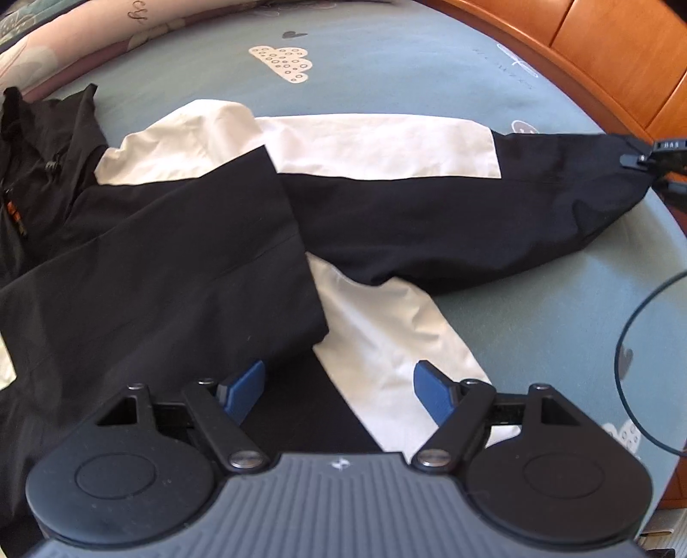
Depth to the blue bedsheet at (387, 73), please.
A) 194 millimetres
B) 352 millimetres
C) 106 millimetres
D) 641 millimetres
B
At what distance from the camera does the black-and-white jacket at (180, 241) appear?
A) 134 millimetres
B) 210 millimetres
B
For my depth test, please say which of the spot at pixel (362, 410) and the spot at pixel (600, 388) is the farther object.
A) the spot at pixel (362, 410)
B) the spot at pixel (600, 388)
B
